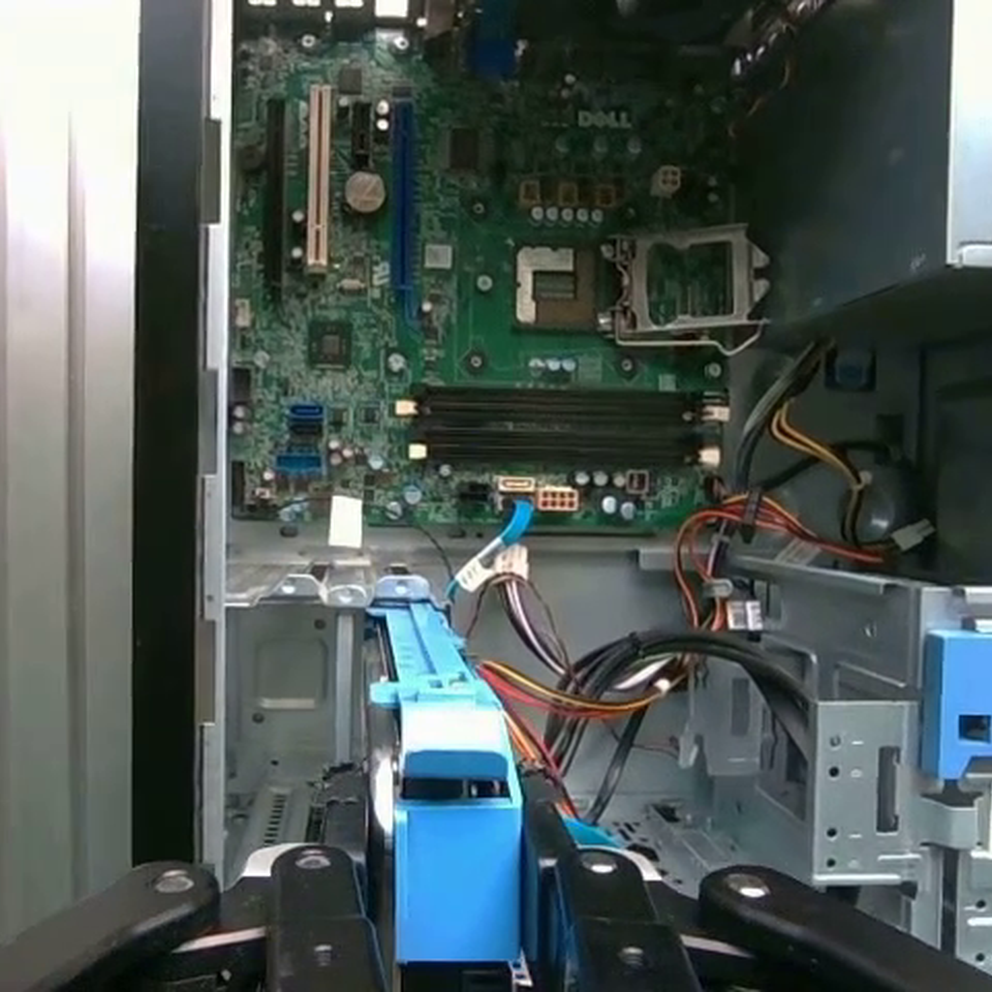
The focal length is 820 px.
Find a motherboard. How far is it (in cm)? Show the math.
Location: (492, 263)
Edge pixels: (481, 520), (498, 66)
Size in pixels = √((498 − 481)² + (520 − 66)²) = 454 px
Real size ≈ 22.3 cm
Depth = focal length × real size / size in pixels = 820 × 22.3 / 454 = 40.3 cm
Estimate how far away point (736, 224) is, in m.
0.381
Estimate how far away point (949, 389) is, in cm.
39.7
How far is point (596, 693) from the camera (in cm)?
36.2
